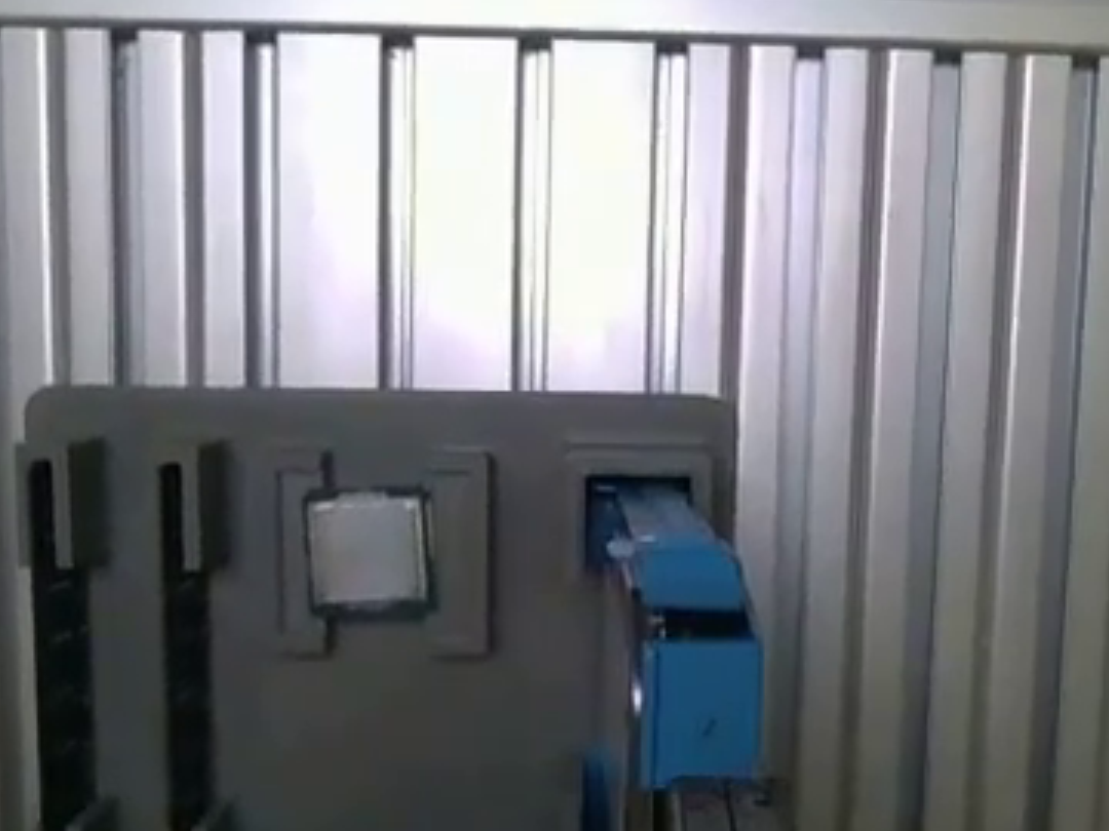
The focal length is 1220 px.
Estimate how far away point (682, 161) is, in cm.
35.3
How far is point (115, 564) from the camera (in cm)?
35.3
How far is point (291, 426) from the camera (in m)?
0.350
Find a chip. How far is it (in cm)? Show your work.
Pixel: (374, 552)
Opposite edges: (365, 490), (370, 613)
Span in pixels = sqrt((370 - 365)**2 + (613 - 490)**2) = 123 px
Real span ~ 3.6 cm
Depth = focal length * real span / span in pixels = 1220 * 3.6 / 123 = 35.7 cm
